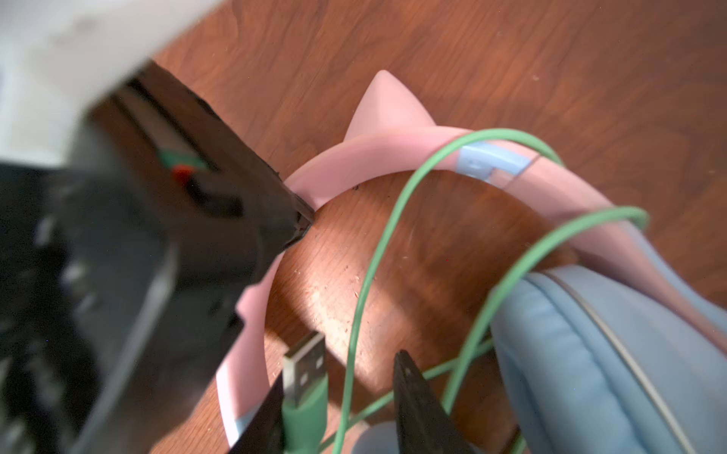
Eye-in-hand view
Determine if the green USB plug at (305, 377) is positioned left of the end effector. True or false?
true

